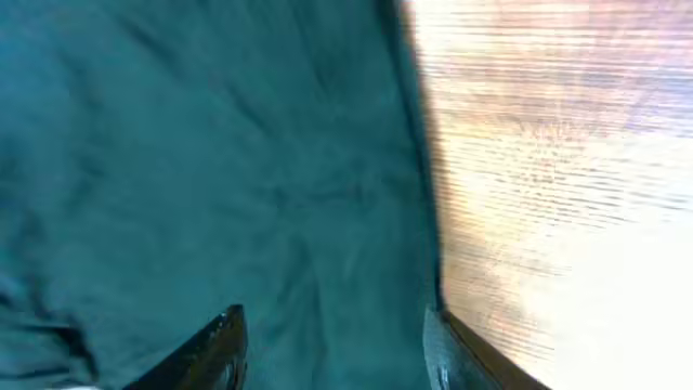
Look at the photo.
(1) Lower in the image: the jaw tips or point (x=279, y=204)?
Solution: the jaw tips
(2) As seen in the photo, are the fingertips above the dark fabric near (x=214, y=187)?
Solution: no
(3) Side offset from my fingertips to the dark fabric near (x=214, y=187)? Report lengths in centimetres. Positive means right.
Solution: -6.0
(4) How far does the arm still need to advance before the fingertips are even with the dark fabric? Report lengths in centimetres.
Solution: 7.6
